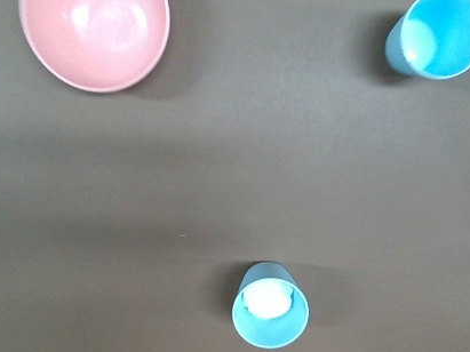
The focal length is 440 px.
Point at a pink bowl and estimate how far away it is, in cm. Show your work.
Pixel: (93, 2)
Edges: (21, 18), (169, 18)
Size in the image = 169 − 21 = 148 px
Real size ≈ 13.4 cm
Distance = focal length × real size ÷ size in the image = 440 × 13.4 ÷ 148 = 39.8 cm
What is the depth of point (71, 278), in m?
0.51
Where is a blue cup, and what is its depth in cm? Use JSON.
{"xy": [438, 39], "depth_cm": 45.0}
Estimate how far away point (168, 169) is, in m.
0.49
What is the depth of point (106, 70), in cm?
43.9
